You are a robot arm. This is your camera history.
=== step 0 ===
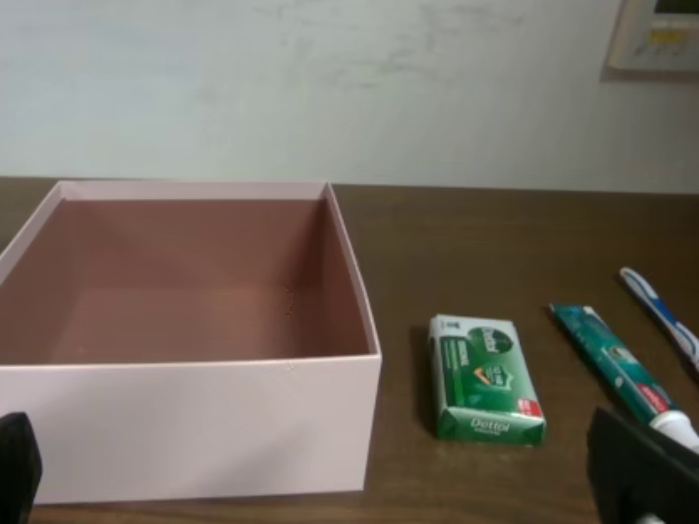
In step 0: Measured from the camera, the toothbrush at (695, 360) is 363 mm away.
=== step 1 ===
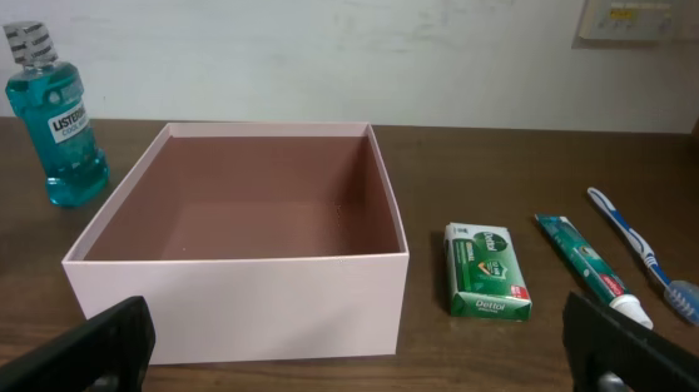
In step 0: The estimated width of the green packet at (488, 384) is 56 mm.
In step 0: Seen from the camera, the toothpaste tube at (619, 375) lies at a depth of 337 mm.
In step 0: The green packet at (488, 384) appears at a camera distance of 312 mm.
